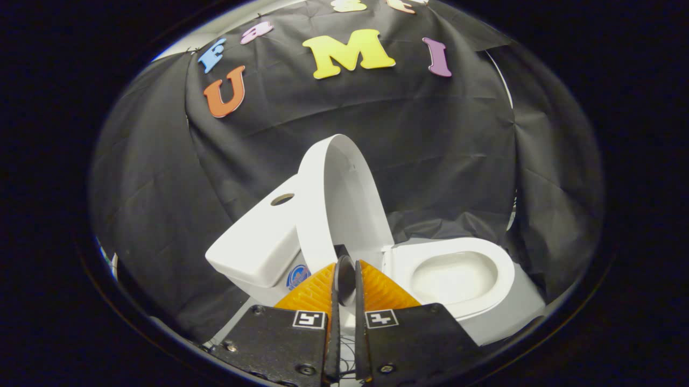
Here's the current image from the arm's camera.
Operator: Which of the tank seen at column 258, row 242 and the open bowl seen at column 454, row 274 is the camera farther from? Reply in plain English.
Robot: Of the tank seen at column 258, row 242 and the open bowl seen at column 454, row 274, the one farther from the camera is the open bowl.
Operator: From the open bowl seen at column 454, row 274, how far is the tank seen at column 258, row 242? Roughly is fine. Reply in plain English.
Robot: The open bowl seen at column 454, row 274 and the tank seen at column 258, row 242 are 58 cm apart.
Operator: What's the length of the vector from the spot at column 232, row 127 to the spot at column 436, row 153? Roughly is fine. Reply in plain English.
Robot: The Euclidean distance from the spot at column 232, row 127 to the spot at column 436, row 153 measures 125 cm.
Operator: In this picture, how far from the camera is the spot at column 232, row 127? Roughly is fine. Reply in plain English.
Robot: Relative to the camera, the spot at column 232, row 127 sits at a depth of 79 cm.
